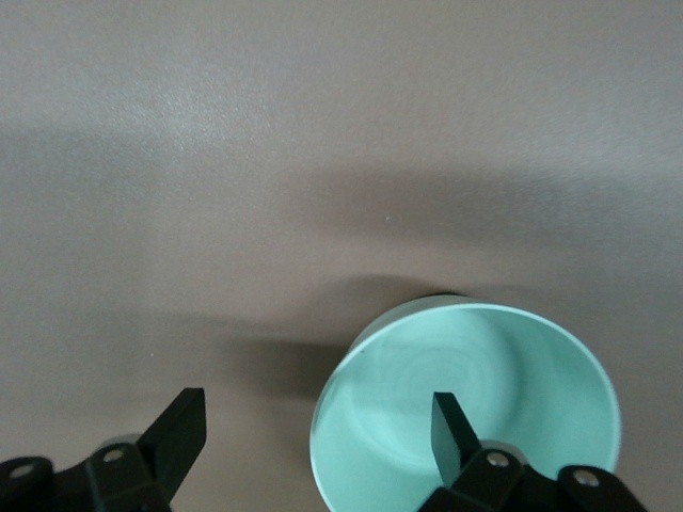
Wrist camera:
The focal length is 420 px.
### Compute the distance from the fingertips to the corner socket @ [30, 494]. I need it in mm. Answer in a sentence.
No corner socket in view, so I can't say.

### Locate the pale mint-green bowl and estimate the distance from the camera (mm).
[501, 372], 200 mm

